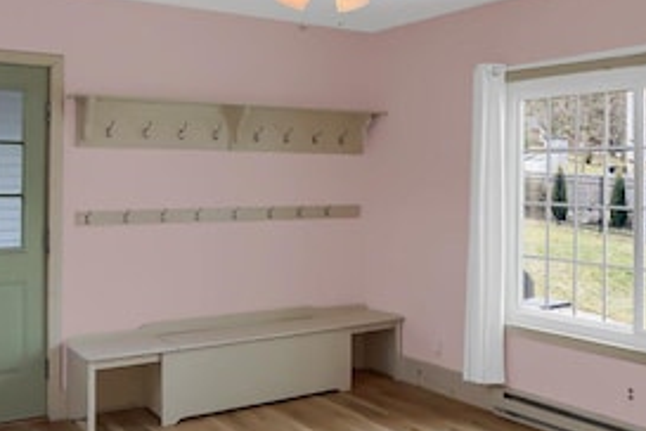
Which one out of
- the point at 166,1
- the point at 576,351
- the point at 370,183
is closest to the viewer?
the point at 576,351

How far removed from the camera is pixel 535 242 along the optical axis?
14.8 ft

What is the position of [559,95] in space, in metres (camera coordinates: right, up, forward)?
(1.37, 0.69, 4.26)

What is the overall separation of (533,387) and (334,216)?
2004 mm

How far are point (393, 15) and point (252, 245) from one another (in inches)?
72.5

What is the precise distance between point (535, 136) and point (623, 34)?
86 cm

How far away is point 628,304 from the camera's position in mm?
3937

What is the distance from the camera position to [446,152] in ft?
16.6

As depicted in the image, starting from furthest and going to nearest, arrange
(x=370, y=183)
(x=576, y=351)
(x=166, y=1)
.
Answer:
1. (x=370, y=183)
2. (x=166, y=1)
3. (x=576, y=351)

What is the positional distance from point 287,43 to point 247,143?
2.56 feet

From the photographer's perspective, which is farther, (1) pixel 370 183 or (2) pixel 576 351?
(1) pixel 370 183

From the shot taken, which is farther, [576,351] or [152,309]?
[152,309]

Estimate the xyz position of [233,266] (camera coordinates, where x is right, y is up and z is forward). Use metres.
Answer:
(-0.59, -0.34, 5.30)

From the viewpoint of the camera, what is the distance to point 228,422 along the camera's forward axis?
4588 mm

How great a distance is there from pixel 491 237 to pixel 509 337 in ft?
2.00

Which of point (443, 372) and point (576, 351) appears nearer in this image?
point (576, 351)

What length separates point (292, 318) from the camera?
5.39m

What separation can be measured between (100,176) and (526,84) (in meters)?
2.63

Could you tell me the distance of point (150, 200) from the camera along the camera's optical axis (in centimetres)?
498

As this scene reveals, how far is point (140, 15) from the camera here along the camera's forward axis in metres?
4.88

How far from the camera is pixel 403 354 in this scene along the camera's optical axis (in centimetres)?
544

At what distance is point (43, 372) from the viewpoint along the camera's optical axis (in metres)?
4.70

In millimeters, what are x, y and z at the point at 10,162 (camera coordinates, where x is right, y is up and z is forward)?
(-1765, 312, 4607)
